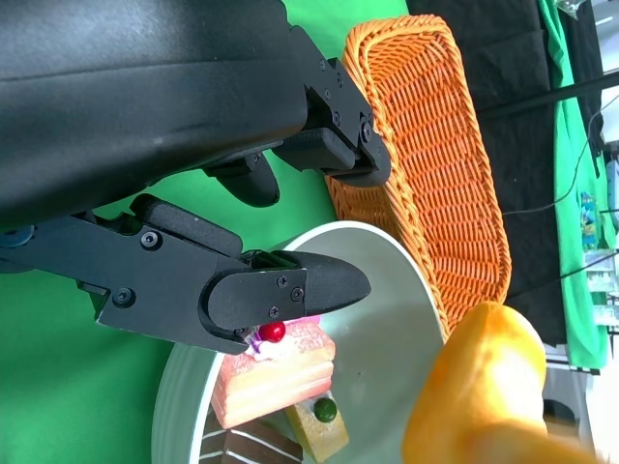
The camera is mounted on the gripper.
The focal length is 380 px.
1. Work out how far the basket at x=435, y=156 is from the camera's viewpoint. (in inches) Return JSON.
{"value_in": 16.3}
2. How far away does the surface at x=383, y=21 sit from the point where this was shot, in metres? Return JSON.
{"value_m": 0.271}
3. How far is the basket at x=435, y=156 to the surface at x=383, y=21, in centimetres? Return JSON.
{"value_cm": 17.8}
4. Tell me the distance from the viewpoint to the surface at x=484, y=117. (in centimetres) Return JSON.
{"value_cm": 81.2}
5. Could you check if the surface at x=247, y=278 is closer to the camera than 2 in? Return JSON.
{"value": false}
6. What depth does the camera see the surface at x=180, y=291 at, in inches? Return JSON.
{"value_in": 3.9}
